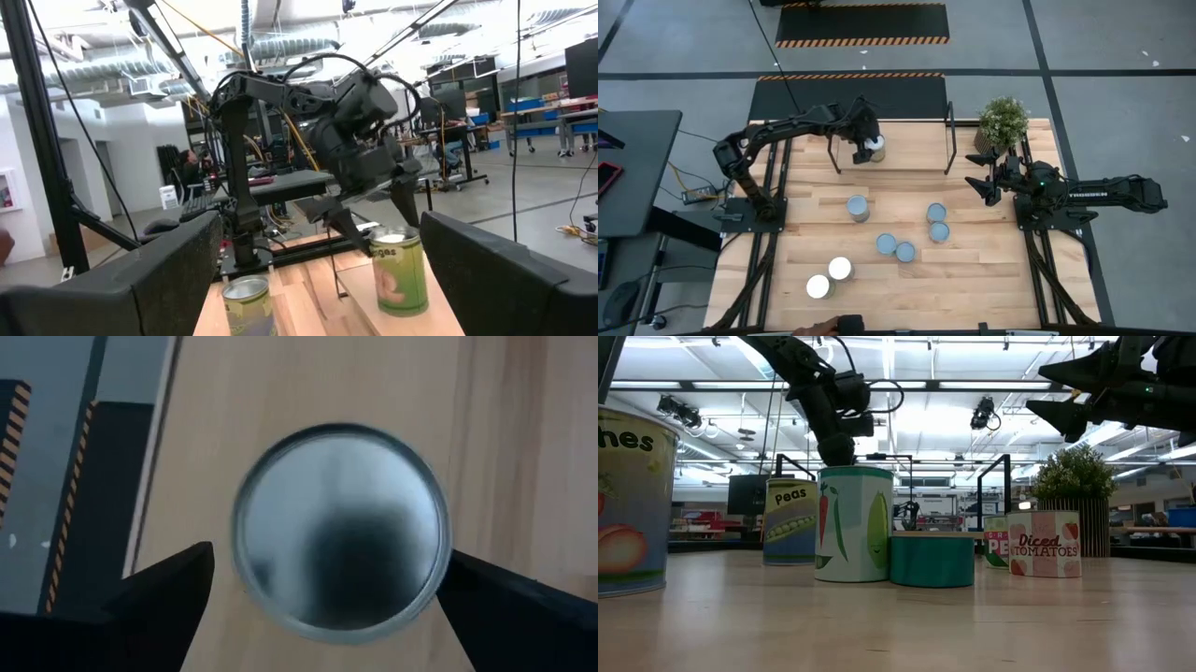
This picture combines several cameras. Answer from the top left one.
What's the left/right, up/down, in/out move that gets the jaws onto the can at pixel (398, 271) in inches? Format: JSON Positive means right and down and forward.
Answer:
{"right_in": 4.7, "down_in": 8.0, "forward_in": 8.7}
